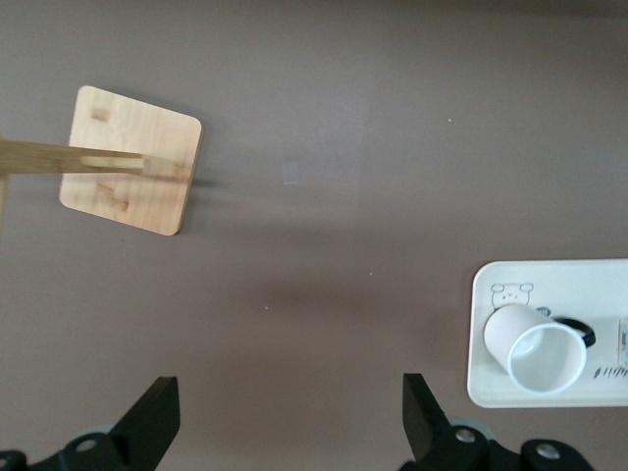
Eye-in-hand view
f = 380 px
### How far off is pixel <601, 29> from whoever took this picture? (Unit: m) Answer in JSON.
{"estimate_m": 0.478}

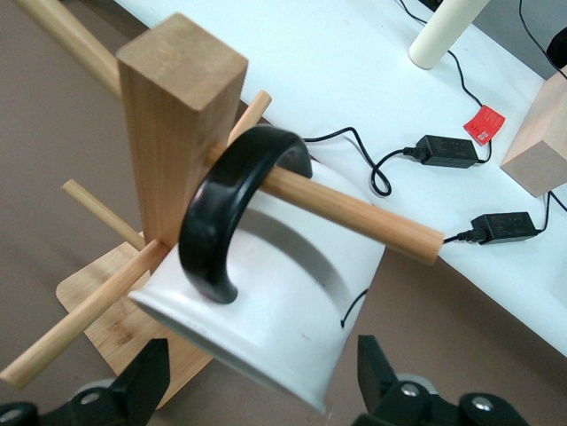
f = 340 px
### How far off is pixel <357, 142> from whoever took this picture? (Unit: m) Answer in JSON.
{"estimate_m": 0.578}

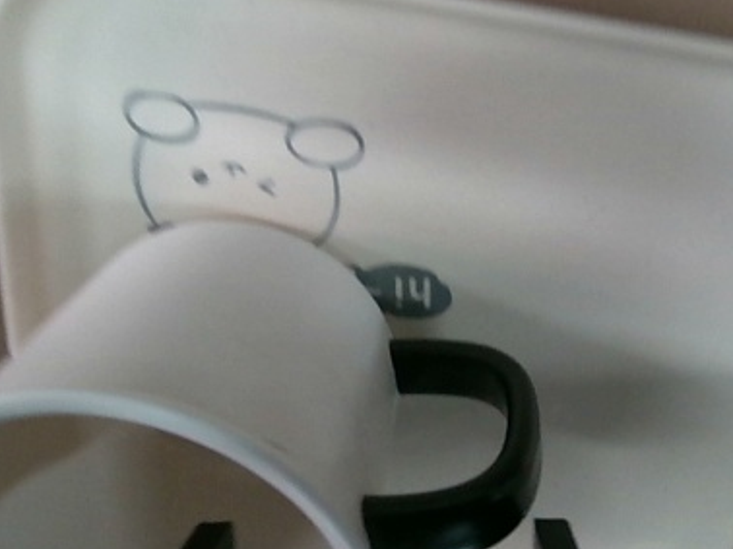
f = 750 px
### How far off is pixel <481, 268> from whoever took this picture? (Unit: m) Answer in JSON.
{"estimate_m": 0.200}

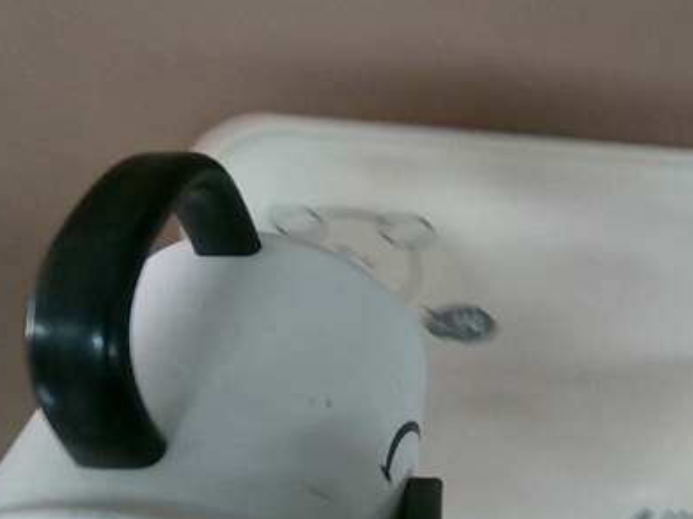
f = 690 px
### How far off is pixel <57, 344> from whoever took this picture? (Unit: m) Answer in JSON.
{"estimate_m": 0.105}

